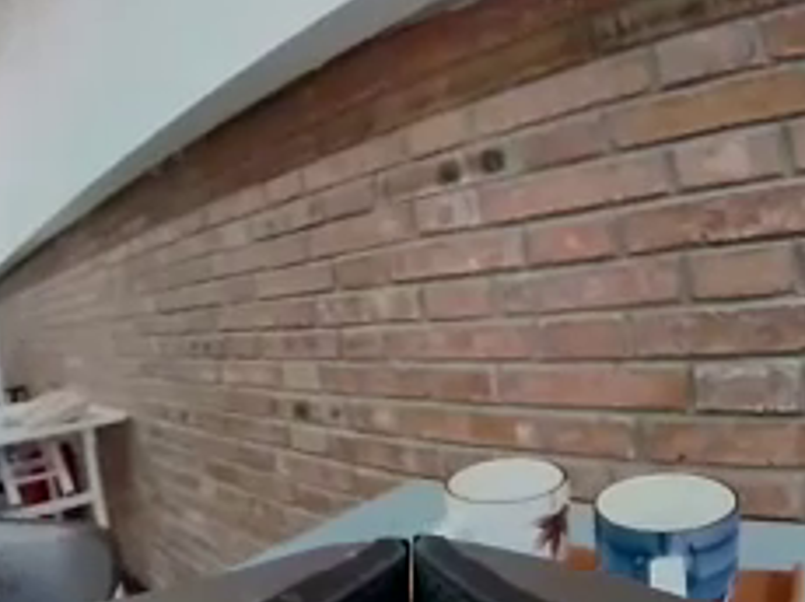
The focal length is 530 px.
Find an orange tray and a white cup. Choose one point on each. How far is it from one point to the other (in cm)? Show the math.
Orange tray: pixel (771, 600), depth ~ 25.4 cm
White cup: pixel (512, 505), depth ~ 27.8 cm
Gap across the image ~ 17.6 cm
Depth gap = 27.8 - 25.4 = 2.4 cm
Straight-line distance = sqrt(gap across the image**2 + depth gap**2) = sqrt(17.6**2 + 2.4**2) = 17.8 cm
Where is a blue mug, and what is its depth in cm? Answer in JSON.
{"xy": [670, 537], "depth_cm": 21.9}
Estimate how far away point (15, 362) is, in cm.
297.9
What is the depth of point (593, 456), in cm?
59.3
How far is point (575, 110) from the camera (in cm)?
58.5
